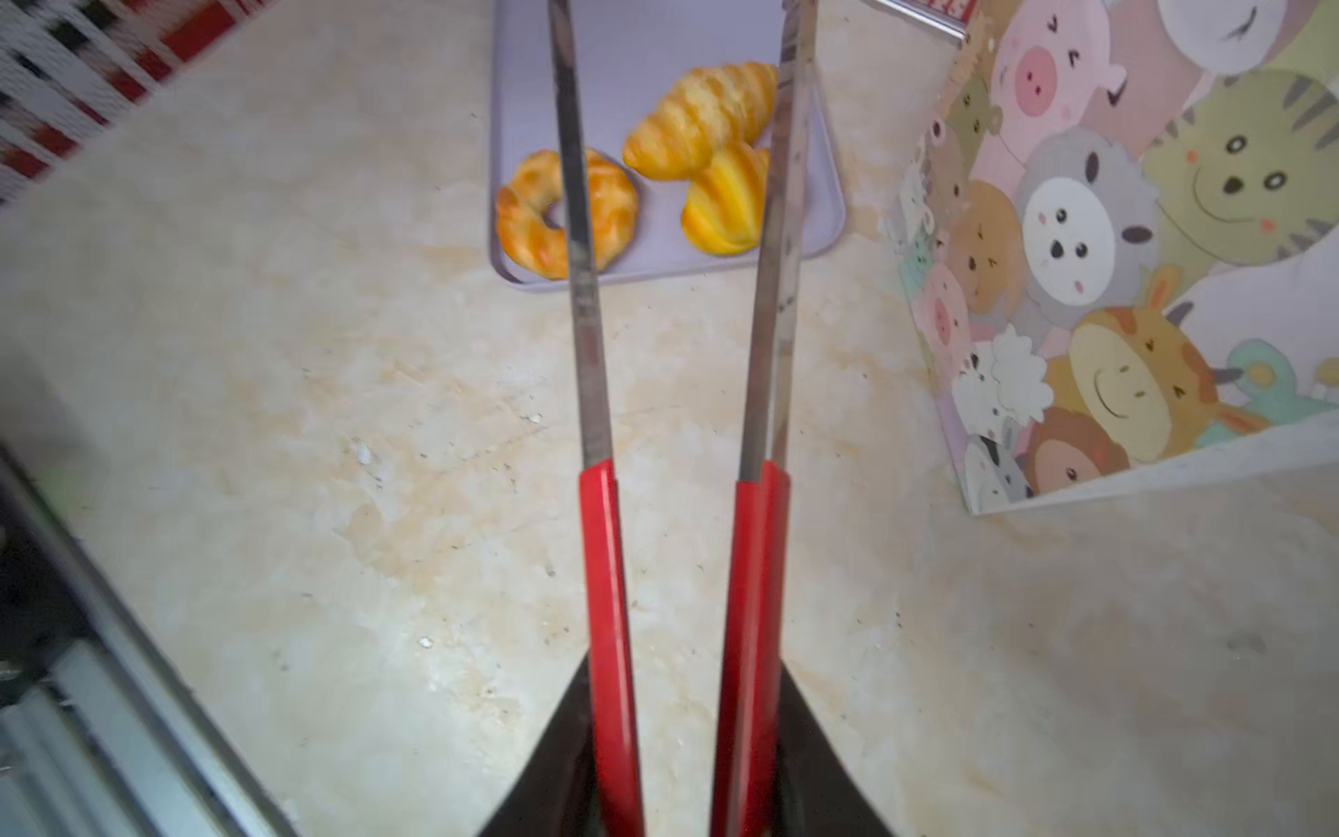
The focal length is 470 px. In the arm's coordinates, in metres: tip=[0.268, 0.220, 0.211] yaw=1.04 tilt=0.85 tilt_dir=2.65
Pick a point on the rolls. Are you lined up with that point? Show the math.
Rolls: pixel (699, 120)
Spot straight below the gripper: (673, 676)
Gap right in the picture ≈ 0.012 m
Gap up in the picture ≈ 0.323 m
Picture right, in the arm's axes = (cos(yaw), sin(yaw)) = (cos(1.04), sin(1.04)) = (0.506, 0.862)
Picture up, in the arm's axes = (-sin(yaw), cos(yaw)) = (-0.862, 0.506)
Move = gap right × picture right + gap up × picture up = 0.012 × (0.506, 0.862) + 0.323 × (-0.862, 0.506) = (-0.272, 0.174) m
Target = tip + move = (0.268, 0.220) + (-0.272, 0.174) = (-0.004, 0.394) m
Length of the move = √((-0.272)² + 0.174²) = 0.323 m
Lined up (within 0.02 m)? 0.323 ≥ 0.02, so no
